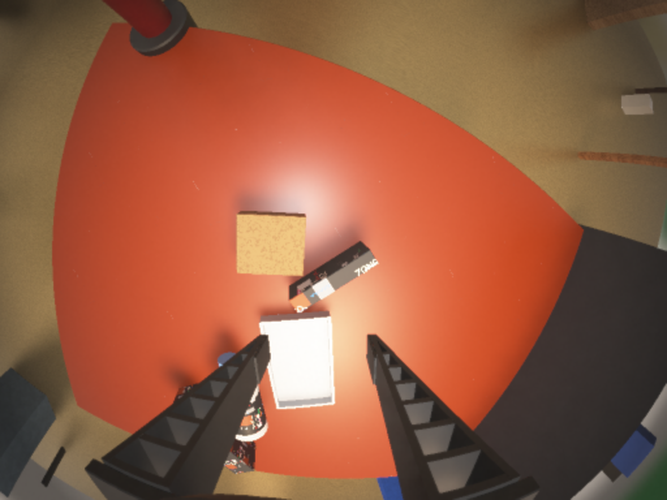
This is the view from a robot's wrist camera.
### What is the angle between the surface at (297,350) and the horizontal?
0°

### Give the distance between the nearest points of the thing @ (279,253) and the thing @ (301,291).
0.5 in

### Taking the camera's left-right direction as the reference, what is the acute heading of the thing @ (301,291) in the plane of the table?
31°

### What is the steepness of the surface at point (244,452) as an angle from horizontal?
89°

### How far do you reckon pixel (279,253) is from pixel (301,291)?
2.0 in

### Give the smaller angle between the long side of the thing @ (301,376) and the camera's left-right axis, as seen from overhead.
88°

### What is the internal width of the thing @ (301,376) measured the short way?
3.5 in

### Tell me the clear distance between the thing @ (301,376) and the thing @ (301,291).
1.0 in

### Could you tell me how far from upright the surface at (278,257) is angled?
90°

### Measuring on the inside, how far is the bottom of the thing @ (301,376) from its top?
0.6 in

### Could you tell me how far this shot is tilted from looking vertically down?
17°

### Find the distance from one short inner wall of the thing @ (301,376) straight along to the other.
6.5 in

